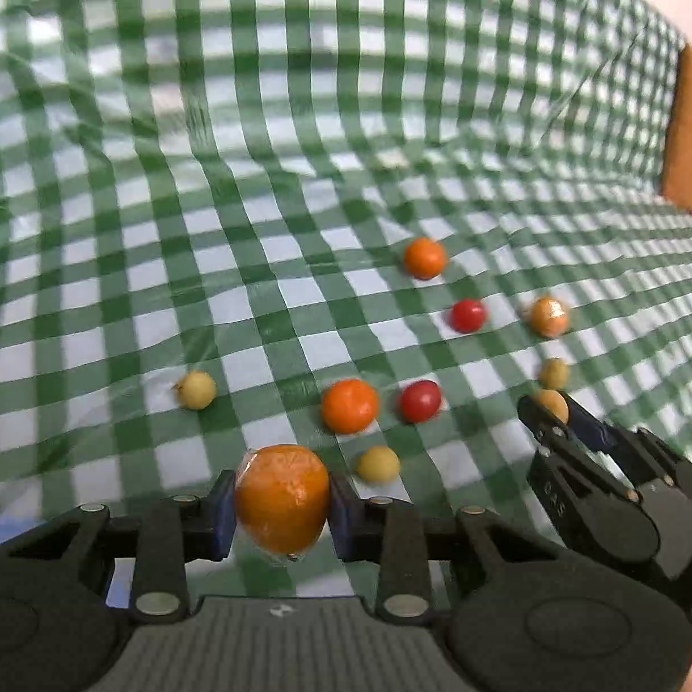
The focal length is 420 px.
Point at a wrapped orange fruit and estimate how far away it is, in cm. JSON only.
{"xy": [282, 505], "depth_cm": 12.7}
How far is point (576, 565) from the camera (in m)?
0.061
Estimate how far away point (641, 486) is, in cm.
16.4
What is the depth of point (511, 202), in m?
0.443
